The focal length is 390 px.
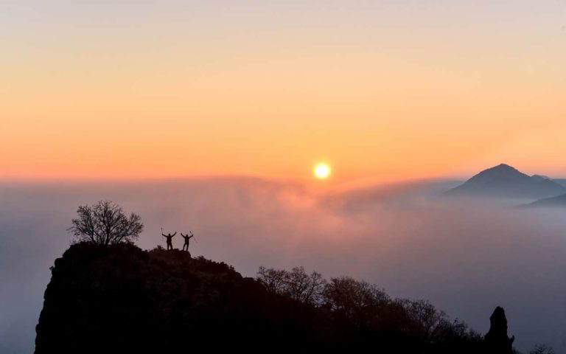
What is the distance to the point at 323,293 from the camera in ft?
236

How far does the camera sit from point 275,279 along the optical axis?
71312mm

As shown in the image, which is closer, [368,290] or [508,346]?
[508,346]

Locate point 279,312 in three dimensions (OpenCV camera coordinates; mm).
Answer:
(-445, 18127, 52844)

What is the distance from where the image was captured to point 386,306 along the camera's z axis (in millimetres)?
71812

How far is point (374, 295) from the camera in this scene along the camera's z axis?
261 feet

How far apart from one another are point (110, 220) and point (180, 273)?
58.1 feet

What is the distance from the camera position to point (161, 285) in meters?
52.1

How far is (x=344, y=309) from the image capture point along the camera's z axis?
69375 millimetres

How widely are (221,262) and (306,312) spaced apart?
17.0 metres

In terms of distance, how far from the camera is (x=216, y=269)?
2313 inches

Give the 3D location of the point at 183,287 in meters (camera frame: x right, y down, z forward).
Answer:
(-13.08, 14.64, 52.03)

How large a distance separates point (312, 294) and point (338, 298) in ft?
16.5

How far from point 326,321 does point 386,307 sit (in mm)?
18394

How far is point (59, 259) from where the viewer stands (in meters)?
57.5

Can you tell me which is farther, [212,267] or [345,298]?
[345,298]

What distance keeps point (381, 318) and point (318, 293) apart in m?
12.7

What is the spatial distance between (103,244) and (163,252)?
8.86m

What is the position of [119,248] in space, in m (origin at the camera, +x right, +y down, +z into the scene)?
(-23.80, 10.37, 57.47)

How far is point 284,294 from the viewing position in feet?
215

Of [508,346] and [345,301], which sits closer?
[508,346]
